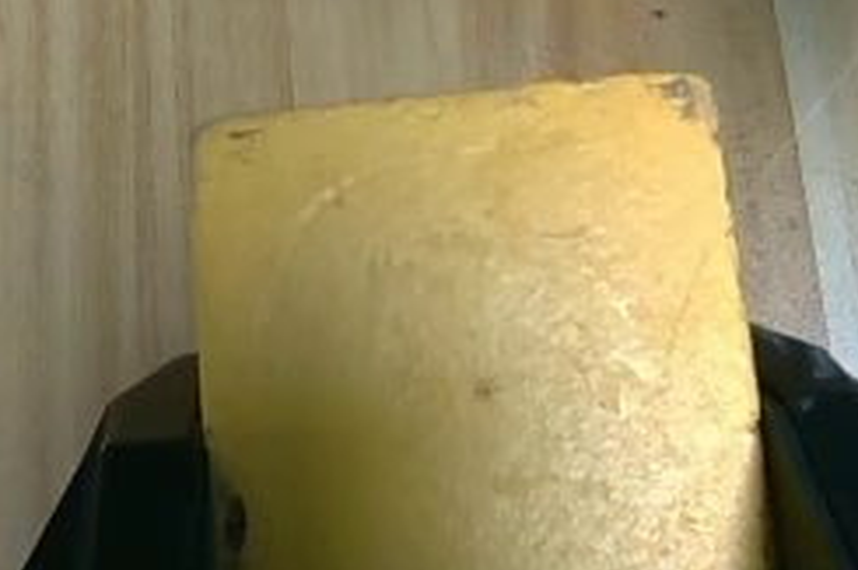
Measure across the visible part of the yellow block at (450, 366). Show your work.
Real size ≈ 4.1 cm
Endpoints: (205, 392), (748, 336)
Size in the image = √((748 - 205)² + (392 - 336)²) = 546 px
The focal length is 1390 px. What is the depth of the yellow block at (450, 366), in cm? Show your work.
Depth = focal length · real size / size in the image = 1390 · 4.1 / 546 = 10.4 cm
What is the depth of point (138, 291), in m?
0.229
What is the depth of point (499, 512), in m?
0.101
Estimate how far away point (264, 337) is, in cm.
10.6
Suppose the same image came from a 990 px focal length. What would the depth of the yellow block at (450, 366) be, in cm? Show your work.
Depth = focal length · real size / size in the image = 990 · 4.1 / 546 = 7.4 cm
